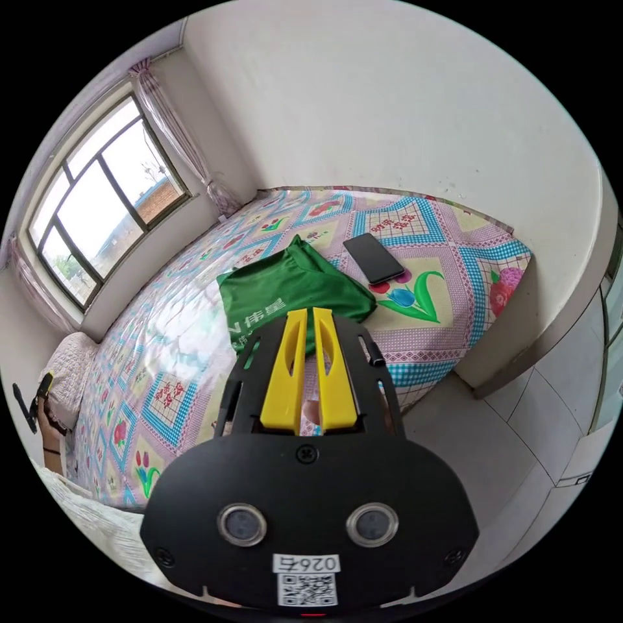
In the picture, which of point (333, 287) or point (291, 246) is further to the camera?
point (291, 246)

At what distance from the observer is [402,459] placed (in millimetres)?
42

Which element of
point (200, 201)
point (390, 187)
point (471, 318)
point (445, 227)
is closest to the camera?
point (471, 318)

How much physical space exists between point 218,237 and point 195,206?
2.765ft

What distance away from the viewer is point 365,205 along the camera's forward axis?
0.693 m

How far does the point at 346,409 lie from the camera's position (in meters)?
0.064

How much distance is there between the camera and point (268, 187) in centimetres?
151.0

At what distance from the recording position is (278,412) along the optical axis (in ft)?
0.206

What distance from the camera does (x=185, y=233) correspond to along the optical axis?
5.461 feet

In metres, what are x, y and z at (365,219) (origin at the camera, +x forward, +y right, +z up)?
(0.620, 0.199, 0.366)

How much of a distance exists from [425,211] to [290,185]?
1104mm

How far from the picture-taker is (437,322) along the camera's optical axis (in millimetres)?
321

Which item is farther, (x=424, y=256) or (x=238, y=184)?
(x=238, y=184)

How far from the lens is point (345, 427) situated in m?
0.060

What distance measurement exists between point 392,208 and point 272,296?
0.575 m

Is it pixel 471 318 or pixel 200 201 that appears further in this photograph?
pixel 200 201

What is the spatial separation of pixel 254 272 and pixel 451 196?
74.0 cm

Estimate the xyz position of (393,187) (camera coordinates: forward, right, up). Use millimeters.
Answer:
(606, 335, 537)

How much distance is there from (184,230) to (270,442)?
2.378m

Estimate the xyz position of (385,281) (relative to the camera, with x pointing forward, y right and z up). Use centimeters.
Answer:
(41.6, 17.4, 8.5)

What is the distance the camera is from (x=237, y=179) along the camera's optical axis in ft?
5.197

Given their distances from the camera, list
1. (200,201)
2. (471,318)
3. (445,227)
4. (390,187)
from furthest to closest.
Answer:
(200,201) → (390,187) → (445,227) → (471,318)

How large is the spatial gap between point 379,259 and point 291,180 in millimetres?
1164
